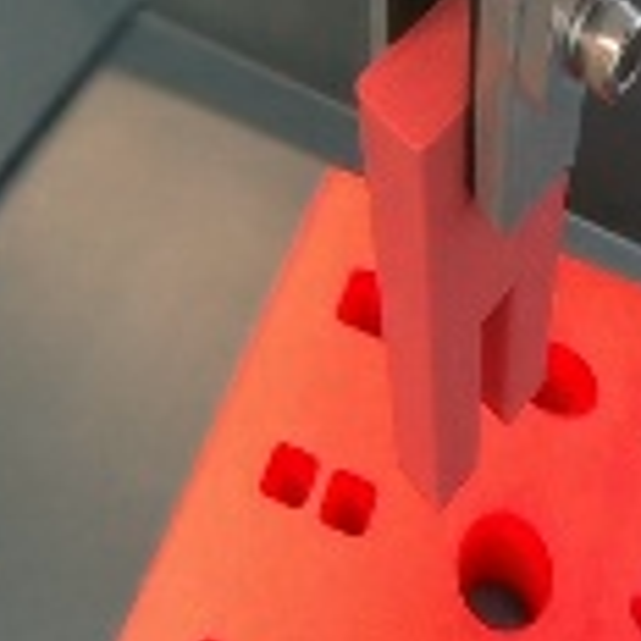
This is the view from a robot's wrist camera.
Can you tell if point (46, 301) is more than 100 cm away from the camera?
no
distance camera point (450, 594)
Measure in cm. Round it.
~31 cm
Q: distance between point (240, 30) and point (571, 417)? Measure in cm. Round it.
~26 cm
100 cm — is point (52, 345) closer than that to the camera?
yes
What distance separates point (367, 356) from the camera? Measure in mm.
~360 mm
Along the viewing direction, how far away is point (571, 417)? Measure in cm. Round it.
~37 cm
